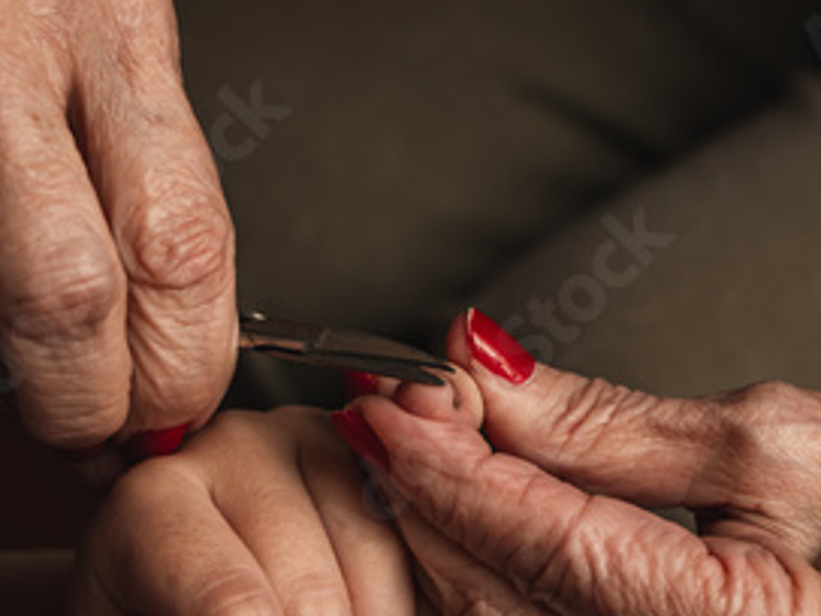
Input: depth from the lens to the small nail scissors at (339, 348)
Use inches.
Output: 13.5 inches
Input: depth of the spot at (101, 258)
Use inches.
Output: 12.7 inches
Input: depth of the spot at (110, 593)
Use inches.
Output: 14.3 inches
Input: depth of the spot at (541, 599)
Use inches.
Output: 13.5 inches
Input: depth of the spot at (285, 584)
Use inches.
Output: 13.8 inches
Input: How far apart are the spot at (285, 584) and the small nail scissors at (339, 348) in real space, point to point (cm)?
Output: 4.1 centimeters
